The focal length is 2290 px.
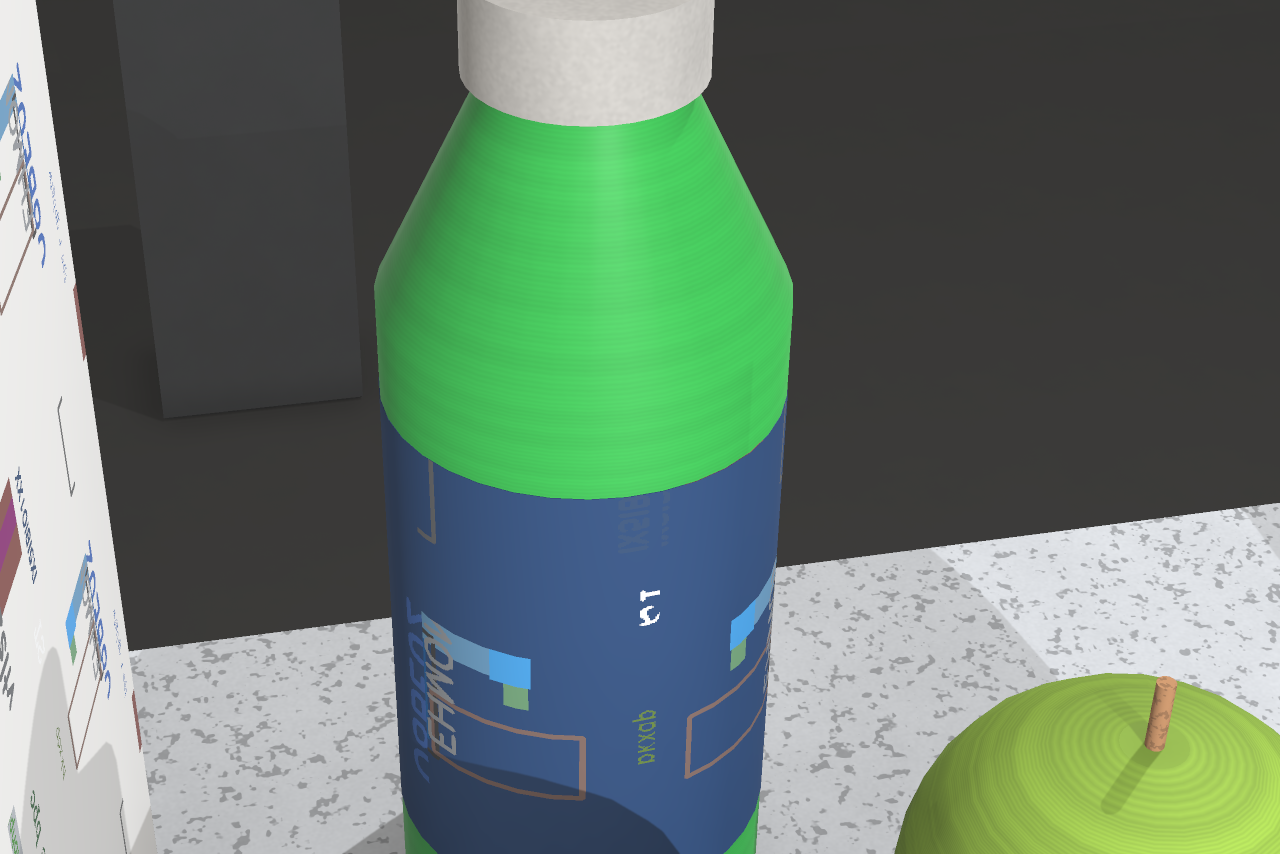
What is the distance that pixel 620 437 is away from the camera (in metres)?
0.270

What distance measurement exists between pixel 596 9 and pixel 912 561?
6.95 inches

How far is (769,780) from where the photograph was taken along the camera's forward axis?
1.183 ft

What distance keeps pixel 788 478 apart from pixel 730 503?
5.169ft

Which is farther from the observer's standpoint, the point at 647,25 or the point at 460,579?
the point at 460,579

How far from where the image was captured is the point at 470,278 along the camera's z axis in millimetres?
268

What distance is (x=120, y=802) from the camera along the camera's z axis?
0.301m

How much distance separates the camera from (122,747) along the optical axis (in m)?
0.302

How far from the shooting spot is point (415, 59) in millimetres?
2470

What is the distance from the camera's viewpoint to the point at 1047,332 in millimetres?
2045

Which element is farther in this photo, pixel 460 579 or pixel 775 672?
pixel 775 672

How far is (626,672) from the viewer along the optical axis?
0.957 feet

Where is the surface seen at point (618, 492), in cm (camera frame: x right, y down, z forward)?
(-0.3, 0.8, 27.5)

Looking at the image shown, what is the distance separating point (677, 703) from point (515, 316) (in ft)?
0.202

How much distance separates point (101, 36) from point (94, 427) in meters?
2.318

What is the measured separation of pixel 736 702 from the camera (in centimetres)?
30.7

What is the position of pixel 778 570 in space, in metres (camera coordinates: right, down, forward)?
(0.024, 0.025, 0.404)

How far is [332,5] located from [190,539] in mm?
425

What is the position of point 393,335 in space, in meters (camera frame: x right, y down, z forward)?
(-0.030, -0.011, 0.278)

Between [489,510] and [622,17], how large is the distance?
6.4 cm

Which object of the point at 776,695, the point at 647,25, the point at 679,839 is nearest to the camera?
the point at 647,25

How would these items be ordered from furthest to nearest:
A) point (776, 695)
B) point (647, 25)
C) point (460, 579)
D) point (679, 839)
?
point (776, 695), point (679, 839), point (460, 579), point (647, 25)

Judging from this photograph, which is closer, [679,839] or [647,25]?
[647,25]
